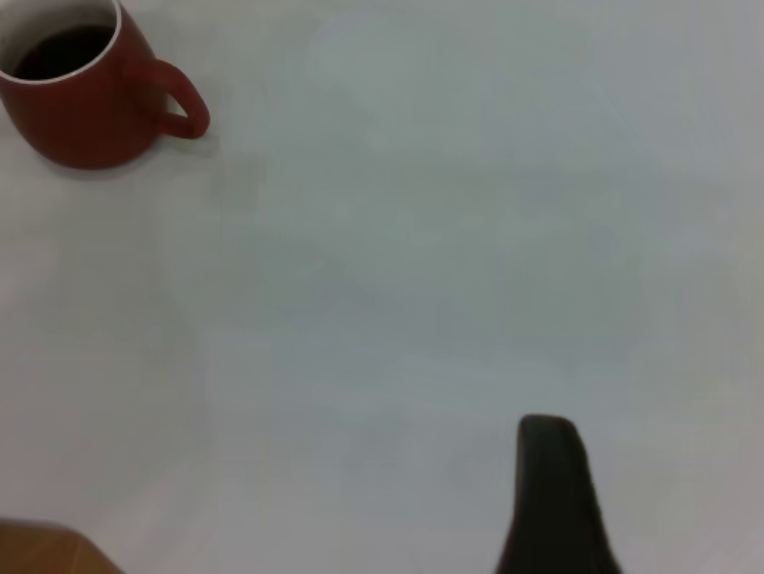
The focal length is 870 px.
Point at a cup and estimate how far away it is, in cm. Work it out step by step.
Pixel: (80, 97)
Opposite edges: (25, 138), (141, 35)
Span in the image = √((141 - 25)² + (138 - 35)²) = 155 px
Actual span ≈ 9.9 cm
Distance = focal length · actual span / span in the image = 870 · 9.9 / 155 = 55.6 cm
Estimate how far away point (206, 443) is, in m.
0.49
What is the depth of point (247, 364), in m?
0.52
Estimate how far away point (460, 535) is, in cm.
46.8
